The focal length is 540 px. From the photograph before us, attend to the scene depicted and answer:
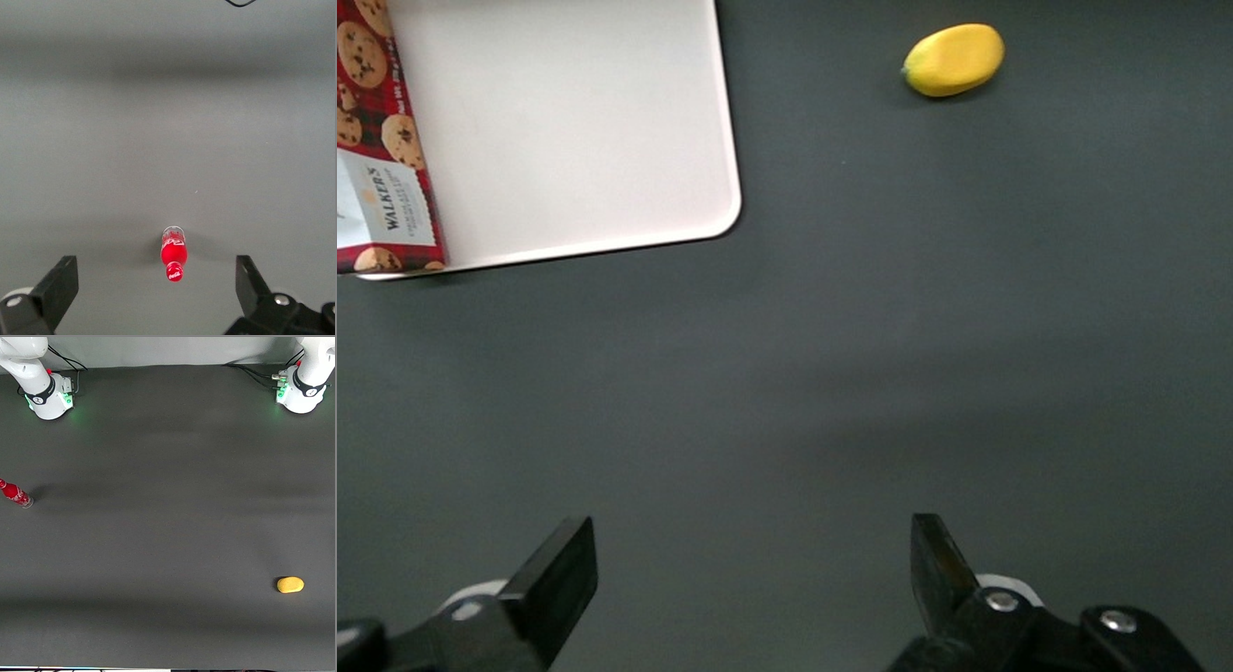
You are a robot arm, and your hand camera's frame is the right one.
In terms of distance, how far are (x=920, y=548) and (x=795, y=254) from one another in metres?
0.401

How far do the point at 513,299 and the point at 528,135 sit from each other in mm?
150

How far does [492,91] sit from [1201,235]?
67.0cm

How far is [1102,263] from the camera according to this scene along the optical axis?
523 mm

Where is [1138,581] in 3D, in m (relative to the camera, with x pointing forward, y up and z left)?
(0.596, -0.263, -0.386)

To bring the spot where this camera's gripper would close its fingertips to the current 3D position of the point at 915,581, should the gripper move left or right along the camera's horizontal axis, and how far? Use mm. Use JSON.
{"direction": "right", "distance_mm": 46}

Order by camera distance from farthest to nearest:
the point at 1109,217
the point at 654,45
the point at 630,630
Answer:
1. the point at 630,630
2. the point at 1109,217
3. the point at 654,45

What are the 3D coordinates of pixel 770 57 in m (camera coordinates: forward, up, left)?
(0.476, 0.253, 0.017)

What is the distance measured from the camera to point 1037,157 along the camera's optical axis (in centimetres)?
50.0

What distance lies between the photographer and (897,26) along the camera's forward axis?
18.69 inches

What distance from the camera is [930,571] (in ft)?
0.406

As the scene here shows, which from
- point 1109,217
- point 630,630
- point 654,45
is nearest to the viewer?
point 654,45

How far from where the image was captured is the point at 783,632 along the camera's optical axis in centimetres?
59.4

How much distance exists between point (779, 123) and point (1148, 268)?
38.2 centimetres

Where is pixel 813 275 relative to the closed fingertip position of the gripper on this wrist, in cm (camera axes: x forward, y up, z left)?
(35.2, 11.7, -3.5)

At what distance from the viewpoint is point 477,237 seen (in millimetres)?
498

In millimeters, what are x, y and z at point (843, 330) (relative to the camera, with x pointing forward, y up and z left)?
(527, 13, -52)

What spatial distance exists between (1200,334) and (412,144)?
76.5cm

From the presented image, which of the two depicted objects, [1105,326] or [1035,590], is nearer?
[1105,326]

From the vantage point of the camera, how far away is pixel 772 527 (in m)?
0.568

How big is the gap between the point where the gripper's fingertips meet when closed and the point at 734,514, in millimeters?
421

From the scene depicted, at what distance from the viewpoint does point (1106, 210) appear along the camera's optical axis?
0.512m

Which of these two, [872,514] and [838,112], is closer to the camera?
[838,112]

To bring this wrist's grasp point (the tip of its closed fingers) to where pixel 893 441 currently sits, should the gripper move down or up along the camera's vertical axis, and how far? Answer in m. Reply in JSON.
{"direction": "down", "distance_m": 0.047}

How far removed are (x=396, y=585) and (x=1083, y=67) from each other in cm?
85.0

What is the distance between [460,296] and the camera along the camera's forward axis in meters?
0.512
